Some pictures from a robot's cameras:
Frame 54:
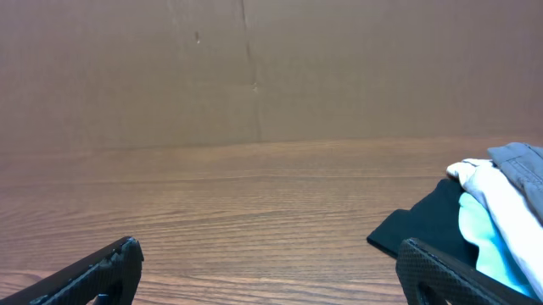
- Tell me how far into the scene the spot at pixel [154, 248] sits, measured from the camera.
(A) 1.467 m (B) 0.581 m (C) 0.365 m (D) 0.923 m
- C
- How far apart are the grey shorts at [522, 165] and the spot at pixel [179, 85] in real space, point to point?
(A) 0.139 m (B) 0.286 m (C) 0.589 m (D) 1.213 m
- C
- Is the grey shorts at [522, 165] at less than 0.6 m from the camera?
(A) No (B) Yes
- B
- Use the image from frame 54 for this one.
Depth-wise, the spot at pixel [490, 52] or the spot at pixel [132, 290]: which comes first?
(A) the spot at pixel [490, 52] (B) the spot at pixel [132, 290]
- B
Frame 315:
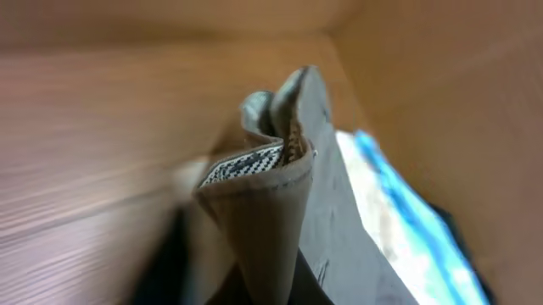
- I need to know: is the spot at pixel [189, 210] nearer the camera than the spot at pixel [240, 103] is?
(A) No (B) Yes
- B
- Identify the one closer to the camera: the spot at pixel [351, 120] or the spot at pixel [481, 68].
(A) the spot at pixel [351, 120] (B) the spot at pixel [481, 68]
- B
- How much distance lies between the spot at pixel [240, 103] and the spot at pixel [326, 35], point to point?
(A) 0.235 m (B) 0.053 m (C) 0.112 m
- A
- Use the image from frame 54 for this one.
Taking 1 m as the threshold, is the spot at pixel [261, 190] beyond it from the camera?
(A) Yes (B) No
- B
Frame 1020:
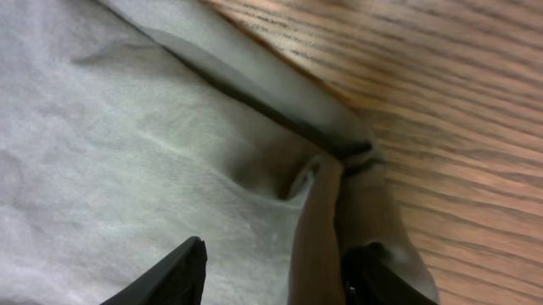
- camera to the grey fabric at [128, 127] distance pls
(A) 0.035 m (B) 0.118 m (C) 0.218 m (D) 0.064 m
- B
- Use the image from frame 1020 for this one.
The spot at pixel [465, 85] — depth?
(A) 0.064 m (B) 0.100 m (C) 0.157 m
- B
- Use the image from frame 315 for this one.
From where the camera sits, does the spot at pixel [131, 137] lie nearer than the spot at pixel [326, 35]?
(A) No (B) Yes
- B
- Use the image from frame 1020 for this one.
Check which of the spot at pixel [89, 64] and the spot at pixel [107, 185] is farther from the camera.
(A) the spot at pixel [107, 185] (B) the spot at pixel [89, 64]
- A
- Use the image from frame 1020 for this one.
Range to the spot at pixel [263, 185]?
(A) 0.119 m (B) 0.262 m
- A
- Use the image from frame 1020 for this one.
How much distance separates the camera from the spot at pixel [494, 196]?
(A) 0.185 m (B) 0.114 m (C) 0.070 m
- B
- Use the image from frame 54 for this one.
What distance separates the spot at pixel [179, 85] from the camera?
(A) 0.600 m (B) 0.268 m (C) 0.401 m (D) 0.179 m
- A
